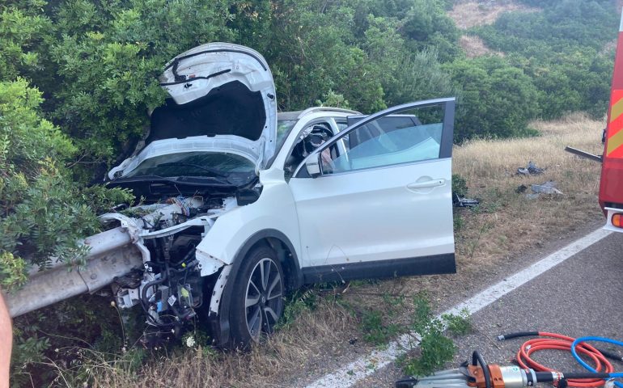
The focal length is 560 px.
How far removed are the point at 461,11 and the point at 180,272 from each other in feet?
162

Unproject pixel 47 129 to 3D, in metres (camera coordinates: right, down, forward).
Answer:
(-1.90, -0.46, 4.06)

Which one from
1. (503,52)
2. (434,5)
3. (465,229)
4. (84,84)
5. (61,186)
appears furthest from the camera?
(503,52)

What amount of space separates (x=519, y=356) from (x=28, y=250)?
11.2ft

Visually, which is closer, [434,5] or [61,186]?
[61,186]

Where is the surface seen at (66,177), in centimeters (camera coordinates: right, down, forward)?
(-183, -12, 421)

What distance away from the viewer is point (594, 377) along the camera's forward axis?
3.77m

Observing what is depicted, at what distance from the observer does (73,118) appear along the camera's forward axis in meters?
5.38

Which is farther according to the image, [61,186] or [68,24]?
[68,24]

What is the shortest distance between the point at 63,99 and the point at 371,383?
3941 mm

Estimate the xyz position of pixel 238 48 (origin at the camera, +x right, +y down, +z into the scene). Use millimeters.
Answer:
(-626, -1241, 4816)

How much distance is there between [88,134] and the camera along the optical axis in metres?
5.46

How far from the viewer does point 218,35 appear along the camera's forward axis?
20.9 feet

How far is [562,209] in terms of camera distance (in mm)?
8102

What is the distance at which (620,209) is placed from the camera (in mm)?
5438

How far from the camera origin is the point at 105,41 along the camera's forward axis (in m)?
5.41

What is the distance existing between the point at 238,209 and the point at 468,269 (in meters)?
2.92

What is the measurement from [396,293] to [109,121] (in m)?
3.19

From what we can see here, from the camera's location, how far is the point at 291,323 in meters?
4.57

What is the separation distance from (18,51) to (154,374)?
3122 millimetres

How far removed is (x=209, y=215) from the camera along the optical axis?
425 centimetres

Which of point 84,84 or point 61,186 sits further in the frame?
point 84,84

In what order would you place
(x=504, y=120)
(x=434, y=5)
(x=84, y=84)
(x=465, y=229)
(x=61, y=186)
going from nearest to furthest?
(x=61, y=186)
(x=84, y=84)
(x=465, y=229)
(x=504, y=120)
(x=434, y=5)
